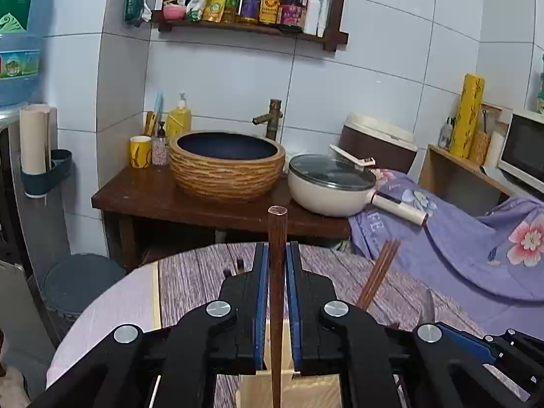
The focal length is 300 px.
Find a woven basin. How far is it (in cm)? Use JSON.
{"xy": [228, 162], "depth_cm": 81.6}
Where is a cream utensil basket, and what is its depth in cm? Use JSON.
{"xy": [289, 403], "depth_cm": 27.2}
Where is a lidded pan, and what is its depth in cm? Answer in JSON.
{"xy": [331, 184], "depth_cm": 83.9}
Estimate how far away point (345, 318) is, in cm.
7.4
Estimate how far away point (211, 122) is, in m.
1.200
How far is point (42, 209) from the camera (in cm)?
71.5
